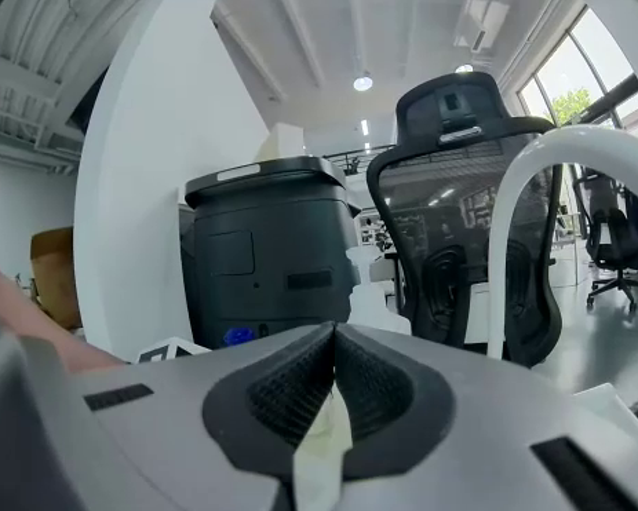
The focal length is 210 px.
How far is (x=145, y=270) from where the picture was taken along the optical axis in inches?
17.84

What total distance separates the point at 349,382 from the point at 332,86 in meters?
6.71

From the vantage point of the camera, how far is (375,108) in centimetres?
527.8

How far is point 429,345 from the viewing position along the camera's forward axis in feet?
0.26

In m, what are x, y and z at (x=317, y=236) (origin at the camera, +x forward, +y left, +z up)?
(0.556, 0.004, 0.051)

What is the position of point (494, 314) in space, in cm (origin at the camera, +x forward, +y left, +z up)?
(15.9, -16.2, -6.2)

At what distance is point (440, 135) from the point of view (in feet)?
1.23

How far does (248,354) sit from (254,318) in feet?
1.78

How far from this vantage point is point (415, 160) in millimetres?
450

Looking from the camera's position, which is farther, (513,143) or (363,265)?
(513,143)

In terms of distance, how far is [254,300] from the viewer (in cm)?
57.8

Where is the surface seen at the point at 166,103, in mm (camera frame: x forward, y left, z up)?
(458, 485, 440)

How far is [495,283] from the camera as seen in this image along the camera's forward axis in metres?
0.15

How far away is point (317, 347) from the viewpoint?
3.89 inches

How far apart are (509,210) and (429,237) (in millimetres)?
442

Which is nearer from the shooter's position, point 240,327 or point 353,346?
point 353,346

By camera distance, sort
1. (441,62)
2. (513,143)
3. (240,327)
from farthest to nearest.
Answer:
(441,62) > (240,327) > (513,143)

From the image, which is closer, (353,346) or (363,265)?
(353,346)

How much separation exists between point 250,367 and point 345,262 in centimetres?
51.1

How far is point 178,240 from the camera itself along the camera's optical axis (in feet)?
1.84

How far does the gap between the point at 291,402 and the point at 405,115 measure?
63.2 cm

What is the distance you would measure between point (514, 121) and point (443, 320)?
56.9 centimetres

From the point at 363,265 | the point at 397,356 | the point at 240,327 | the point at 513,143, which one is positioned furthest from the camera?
the point at 240,327
